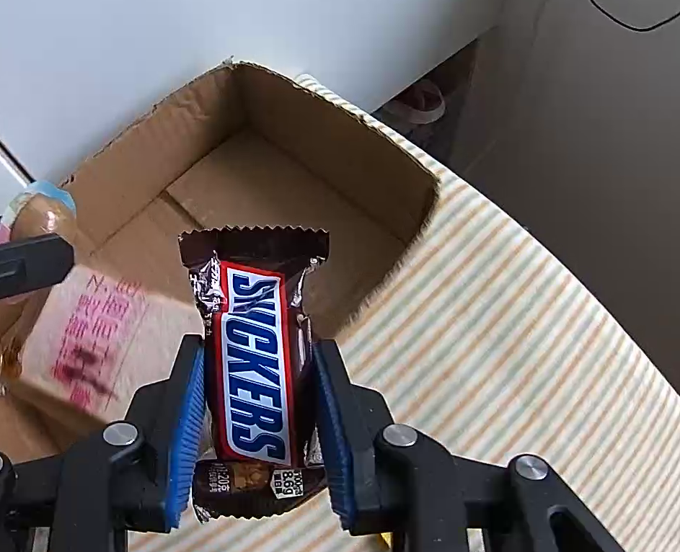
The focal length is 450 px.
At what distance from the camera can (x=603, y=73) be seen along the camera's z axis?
460 mm

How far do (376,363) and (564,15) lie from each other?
0.508 metres

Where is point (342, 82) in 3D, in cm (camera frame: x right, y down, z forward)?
(0.8, -18.2, 39.3)

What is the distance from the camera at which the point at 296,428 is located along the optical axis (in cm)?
10.2

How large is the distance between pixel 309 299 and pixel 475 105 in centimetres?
59.4

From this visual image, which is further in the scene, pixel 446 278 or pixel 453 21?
pixel 453 21

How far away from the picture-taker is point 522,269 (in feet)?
0.846

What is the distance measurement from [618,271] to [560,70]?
0.348 m

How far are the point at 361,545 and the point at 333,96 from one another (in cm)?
30.0

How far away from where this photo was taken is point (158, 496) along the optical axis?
0.211ft

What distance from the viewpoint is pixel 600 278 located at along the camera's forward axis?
2.283ft

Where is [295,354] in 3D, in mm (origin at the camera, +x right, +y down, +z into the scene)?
(-11, 19, 108)

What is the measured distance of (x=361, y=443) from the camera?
81 mm

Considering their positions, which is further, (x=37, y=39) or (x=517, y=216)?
(x=517, y=216)

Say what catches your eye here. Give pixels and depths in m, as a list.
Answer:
- wrapped bread slice (107, 339): 0.196 m
- striped tablecloth (539, 360): 0.236 m
- box (395, 158): 0.224 m

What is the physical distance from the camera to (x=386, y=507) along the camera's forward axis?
70 millimetres

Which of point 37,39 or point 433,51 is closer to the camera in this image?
point 37,39

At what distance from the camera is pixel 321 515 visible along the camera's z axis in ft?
0.670
